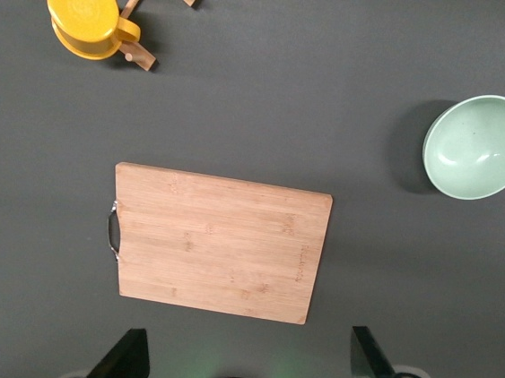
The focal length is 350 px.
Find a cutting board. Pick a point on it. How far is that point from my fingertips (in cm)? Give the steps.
Where the fingertips would meet: pixel (250, 349), depth ~ 16.4 cm
Cutting board: pixel (227, 245), depth ~ 55.8 cm
Ahead = object depth - fingertip depth = 55.8 - 16.4 = 39.4 cm
Right of the fingertips ~ -6.2 cm
Down from the fingertips ~ -1.9 cm
Distance = sqrt(ahead**2 + right**2 + down**2) = sqrt(39.4**2 + (-6.2)**2 + (-1.9)**2) = 39.9 cm
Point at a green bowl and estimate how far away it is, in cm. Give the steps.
Pixel: (478, 145)
Edge pixels: (457, 103), (501, 190)
Span in the image = sqrt((501 - 457)**2 + (190 - 103)**2) = 97 px
Physical span ~ 12.9 cm
Distance = focal length * physical span / span in the image = 350 * 12.9 / 97 = 46.5 cm
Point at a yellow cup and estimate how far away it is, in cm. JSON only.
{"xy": [89, 27], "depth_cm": 37.0}
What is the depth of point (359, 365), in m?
0.135
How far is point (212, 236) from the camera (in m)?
0.553
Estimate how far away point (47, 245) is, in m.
0.591
